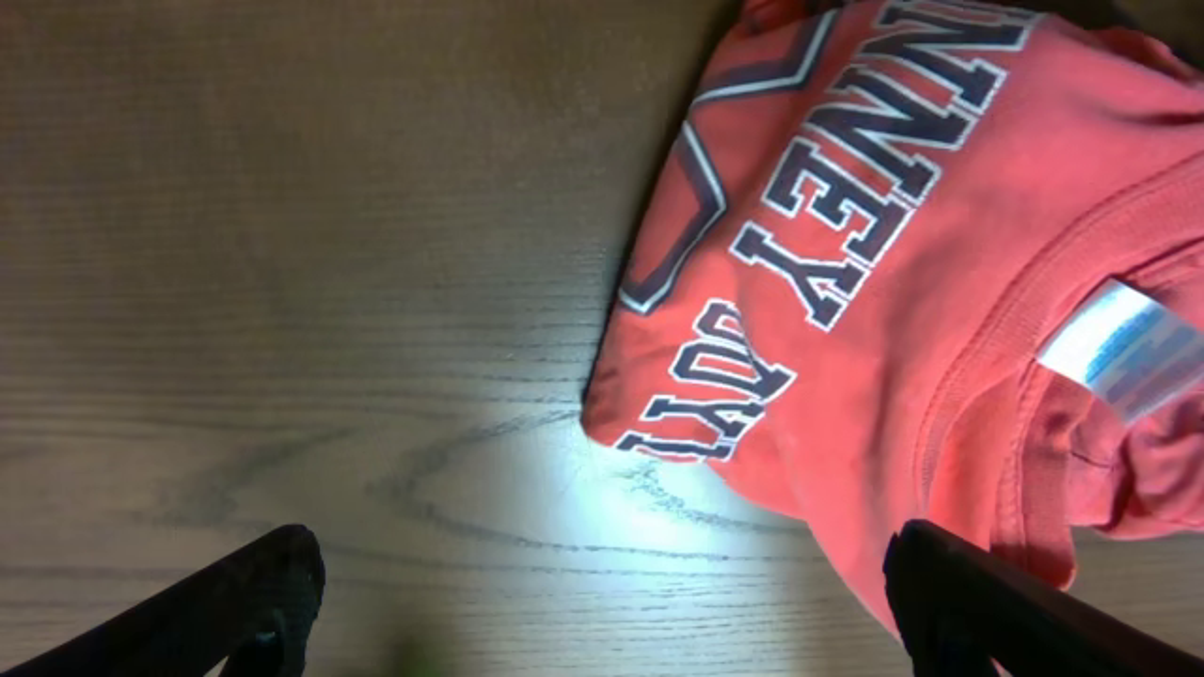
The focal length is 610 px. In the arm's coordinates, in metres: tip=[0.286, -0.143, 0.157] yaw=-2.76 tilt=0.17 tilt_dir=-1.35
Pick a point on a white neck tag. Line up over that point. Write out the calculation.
White neck tag: pixel (1125, 348)
Going straight down, the gripper lands at: (593, 308)
Gap right in the picture ≈ 0.161 m
Gap up in the picture ≈ 0.007 m, after correcting for the viewing angle (in raw pixels, the point is below the landing spot)
Picture right, in the arm's axes = (cos(yaw), sin(yaw)) = (cos(-2.76), sin(-2.76)) = (-0.928, -0.372)
Picture up, in the arm's axes = (-sin(yaw), cos(yaw)) = (0.372, -0.928)
Move = gap right × picture right + gap up × picture up = 0.161 × (-0.928, -0.372) + 0.007 × (0.372, -0.928) = (-0.147, -0.066) m
Goal = tip + move = (0.286, -0.143) + (-0.147, -0.066) = (0.139, -0.209) m
Distance to move = √((-0.147)² + (-0.066)²) = 0.161 m
Lined up before moving (within 0.02 m)? 0.161 ≥ 0.02, so no
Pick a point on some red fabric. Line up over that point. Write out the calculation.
Red fabric: pixel (917, 425)
Going straight down, the gripper lands at: (593, 308)
Gap right in the picture ≈ 0.100 m
Gap up in the picture ≈ -0.019 m
Picture right, in the arm's axes = (cos(yaw), sin(yaw)) = (cos(-2.76), sin(-2.76)) = (-0.928, -0.372)
Picture up, in the arm's axes = (-sin(yaw), cos(yaw)) = (0.372, -0.928)
Move = gap right × picture right + gap up × picture up = 0.100 × (-0.928, -0.372) + (-0.019) × (0.372, -0.928) = (-0.100, -0.020) m
Goal = tip + move = (0.286, -0.143) + (-0.100, -0.020) = (0.186, -0.163) m
Distance to move = √((-0.100)² + (-0.020)²) = 0.102 m
Lined up before moving (within 0.02 m)? 0.102 ≥ 0.02, so no
